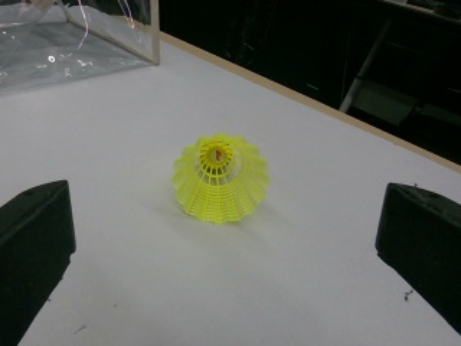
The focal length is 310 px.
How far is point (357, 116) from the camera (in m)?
1.654
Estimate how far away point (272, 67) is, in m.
1.940
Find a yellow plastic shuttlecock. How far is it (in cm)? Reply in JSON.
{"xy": [221, 176], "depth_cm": 23.8}
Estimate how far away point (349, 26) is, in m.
1.543
